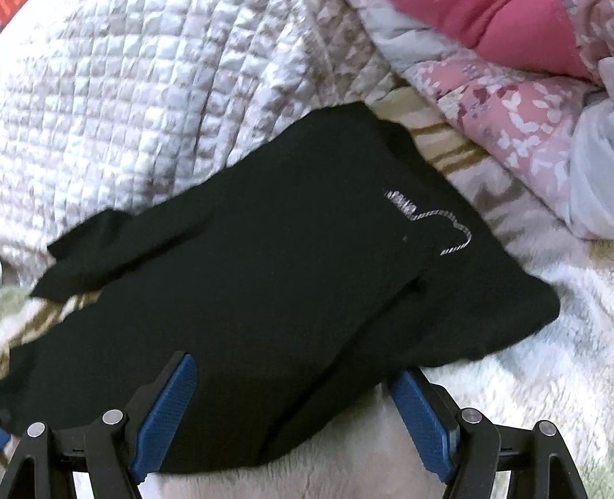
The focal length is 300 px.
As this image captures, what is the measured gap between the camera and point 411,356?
0.104 m

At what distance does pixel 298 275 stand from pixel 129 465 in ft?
0.433

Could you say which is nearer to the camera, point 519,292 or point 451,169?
point 519,292

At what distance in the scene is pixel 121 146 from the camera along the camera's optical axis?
0.367m

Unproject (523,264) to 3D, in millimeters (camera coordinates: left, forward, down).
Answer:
(-123, 134, 5)

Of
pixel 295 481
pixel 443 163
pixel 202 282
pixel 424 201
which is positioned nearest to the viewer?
pixel 295 481

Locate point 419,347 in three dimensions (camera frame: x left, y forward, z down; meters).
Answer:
(-0.047, 0.109, 0.039)

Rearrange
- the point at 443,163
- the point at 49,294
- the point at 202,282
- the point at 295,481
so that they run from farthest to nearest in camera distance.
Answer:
the point at 49,294 > the point at 443,163 > the point at 202,282 > the point at 295,481

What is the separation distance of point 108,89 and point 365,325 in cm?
47.7

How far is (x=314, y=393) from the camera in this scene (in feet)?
0.388

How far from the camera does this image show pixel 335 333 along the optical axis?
0.130 m

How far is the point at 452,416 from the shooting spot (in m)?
0.067

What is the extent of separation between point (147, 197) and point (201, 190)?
0.149m

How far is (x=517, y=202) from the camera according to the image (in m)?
0.166

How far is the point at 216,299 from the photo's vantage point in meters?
0.185

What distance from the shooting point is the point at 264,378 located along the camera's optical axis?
13.1cm

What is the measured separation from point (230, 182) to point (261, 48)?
215 mm

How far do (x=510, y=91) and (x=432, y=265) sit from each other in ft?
0.575

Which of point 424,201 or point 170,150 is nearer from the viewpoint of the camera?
point 424,201

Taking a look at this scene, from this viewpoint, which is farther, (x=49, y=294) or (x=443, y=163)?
(x=49, y=294)

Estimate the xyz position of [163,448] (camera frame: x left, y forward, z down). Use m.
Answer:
(0.043, 0.065, 0.059)

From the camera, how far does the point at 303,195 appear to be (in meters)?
0.224

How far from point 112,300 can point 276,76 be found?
1.132 ft
